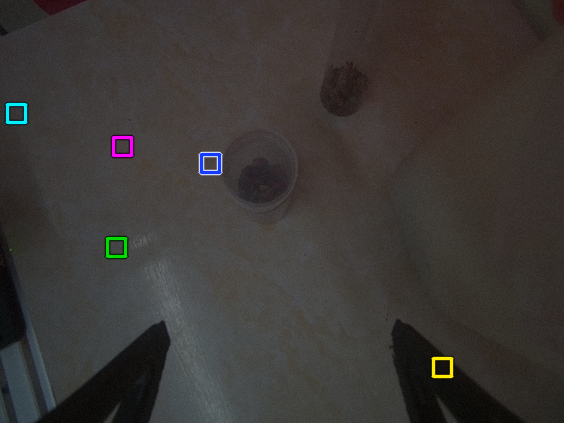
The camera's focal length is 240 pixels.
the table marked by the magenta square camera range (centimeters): 28.4
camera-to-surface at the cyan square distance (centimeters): 28.6
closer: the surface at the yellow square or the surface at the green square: surface at the yellow square
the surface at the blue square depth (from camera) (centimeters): 28.3
